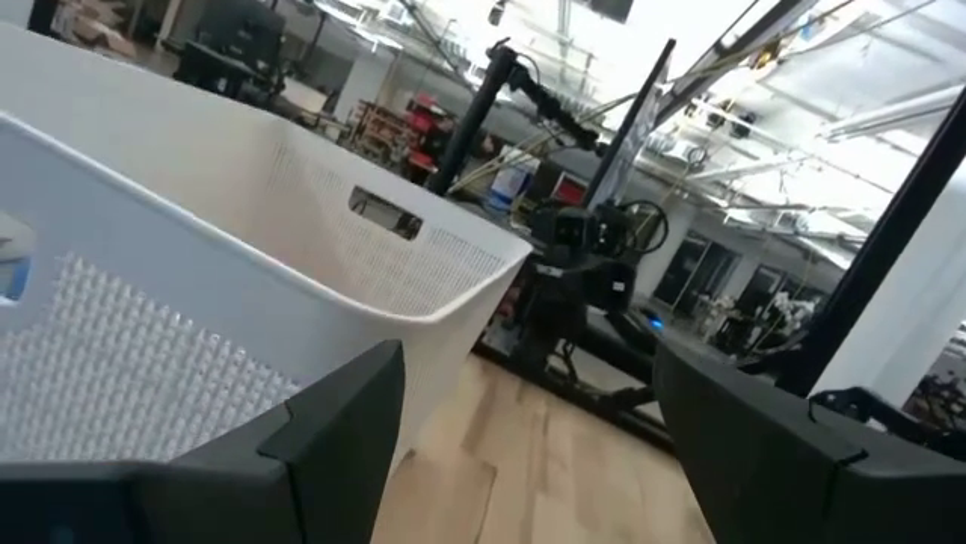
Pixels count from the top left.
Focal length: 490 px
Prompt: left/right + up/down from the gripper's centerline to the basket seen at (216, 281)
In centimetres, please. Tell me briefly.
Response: You'd go 8.5 cm to the left and 0.8 cm up.

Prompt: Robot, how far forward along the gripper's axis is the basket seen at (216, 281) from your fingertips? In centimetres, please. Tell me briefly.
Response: Still 2.9 cm.

